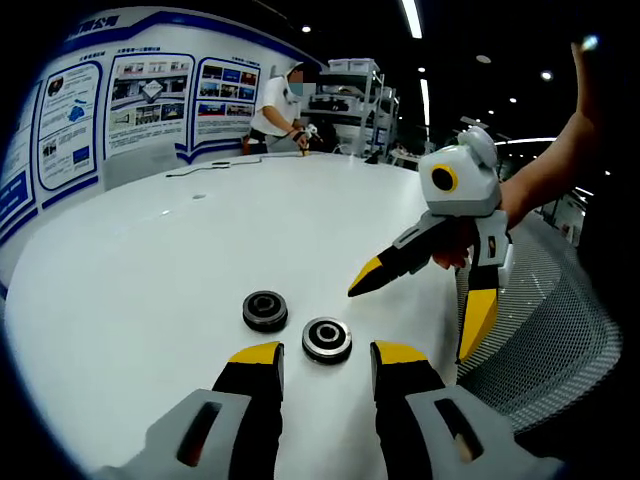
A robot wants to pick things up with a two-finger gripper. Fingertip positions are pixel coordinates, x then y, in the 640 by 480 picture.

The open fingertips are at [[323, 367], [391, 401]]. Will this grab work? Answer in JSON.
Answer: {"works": false, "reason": "finger_hits_object"}

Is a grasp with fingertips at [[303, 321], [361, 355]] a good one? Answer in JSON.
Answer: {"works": true}

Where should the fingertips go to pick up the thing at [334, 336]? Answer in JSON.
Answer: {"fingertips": [[290, 335], [363, 350]]}

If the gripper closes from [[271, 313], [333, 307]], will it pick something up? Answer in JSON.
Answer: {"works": false, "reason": "finger_hits_object"}

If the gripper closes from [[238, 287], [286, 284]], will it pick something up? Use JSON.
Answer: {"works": false, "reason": "misses"}

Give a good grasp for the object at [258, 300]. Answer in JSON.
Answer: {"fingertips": [[233, 317], [297, 312]]}

